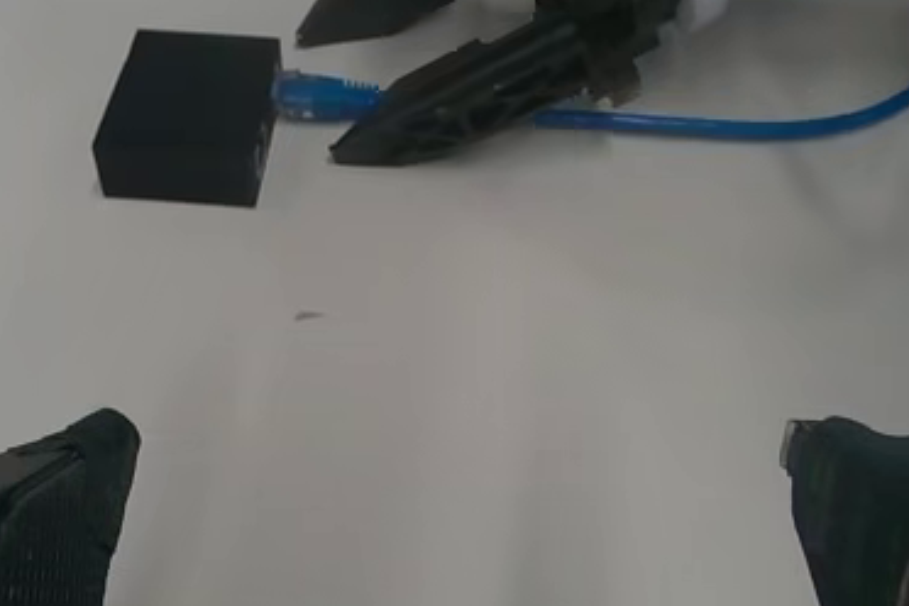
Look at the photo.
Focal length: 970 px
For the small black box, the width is 0.05 m.
